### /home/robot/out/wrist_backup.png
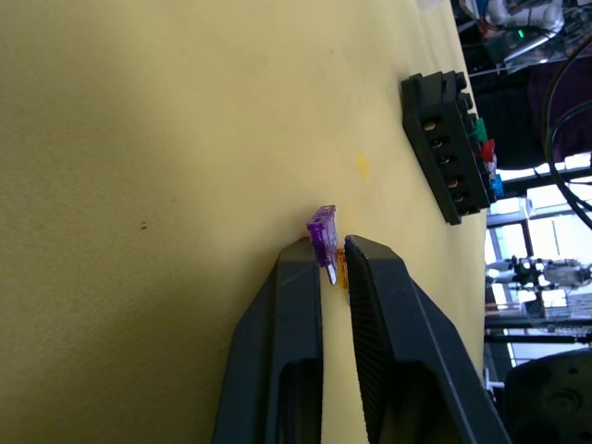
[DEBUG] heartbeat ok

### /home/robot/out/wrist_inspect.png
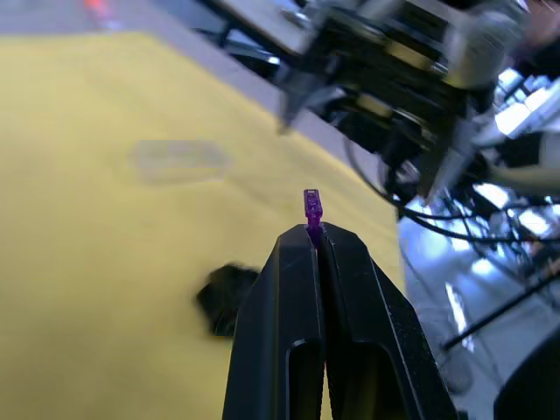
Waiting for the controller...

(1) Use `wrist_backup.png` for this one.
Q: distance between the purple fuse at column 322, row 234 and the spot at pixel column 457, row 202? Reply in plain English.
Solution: I get 175 mm.
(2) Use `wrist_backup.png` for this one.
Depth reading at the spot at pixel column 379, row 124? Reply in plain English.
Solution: Estimated at 172 mm.
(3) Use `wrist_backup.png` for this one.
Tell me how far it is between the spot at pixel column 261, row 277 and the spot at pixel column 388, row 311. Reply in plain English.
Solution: Roughly 33 mm in a straight line.
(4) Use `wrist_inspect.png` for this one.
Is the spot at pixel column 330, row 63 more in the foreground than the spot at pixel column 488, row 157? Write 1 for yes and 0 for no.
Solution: 1
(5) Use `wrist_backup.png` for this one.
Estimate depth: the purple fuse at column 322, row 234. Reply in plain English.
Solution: Roughly 96 mm.
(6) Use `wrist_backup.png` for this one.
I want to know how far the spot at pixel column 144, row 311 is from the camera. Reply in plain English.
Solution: Somewhere near 65 mm.
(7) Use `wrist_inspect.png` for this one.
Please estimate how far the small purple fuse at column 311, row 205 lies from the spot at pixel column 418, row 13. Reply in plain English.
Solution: I get 130 mm.
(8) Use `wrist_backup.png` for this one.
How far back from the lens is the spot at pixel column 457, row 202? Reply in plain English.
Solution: That's 239 mm.
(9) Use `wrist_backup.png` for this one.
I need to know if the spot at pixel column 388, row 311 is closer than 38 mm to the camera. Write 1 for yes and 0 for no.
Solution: 0
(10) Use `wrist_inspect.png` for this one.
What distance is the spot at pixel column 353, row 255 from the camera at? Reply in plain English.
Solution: Around 73 mm.
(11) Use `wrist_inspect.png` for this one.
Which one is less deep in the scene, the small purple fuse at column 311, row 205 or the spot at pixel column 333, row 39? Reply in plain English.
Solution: That's the small purple fuse at column 311, row 205.
